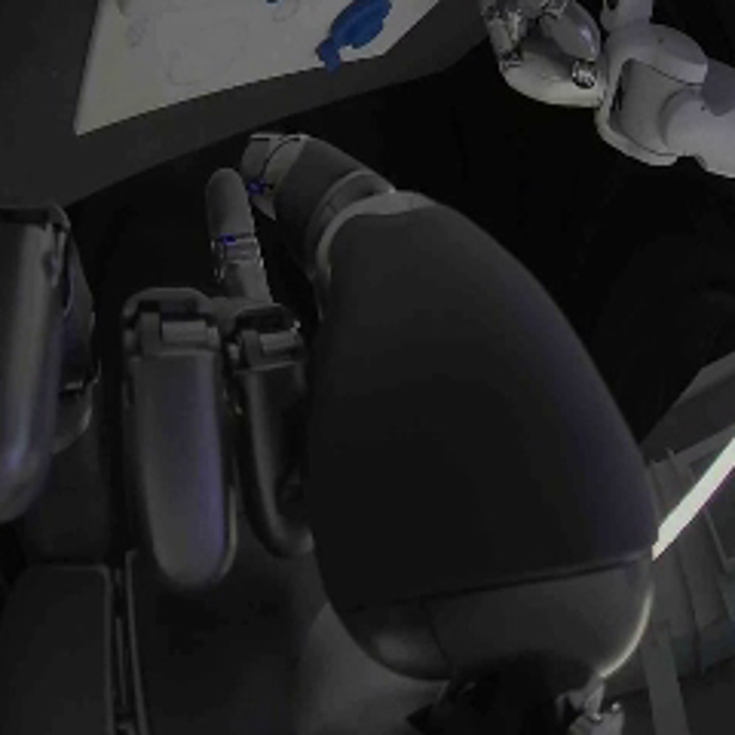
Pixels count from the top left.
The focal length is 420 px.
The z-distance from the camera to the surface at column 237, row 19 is 21.3 cm.
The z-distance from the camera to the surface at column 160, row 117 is 27.3 cm.
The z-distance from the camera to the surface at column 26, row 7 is 10.7 cm.
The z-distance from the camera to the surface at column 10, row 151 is 17.8 cm.
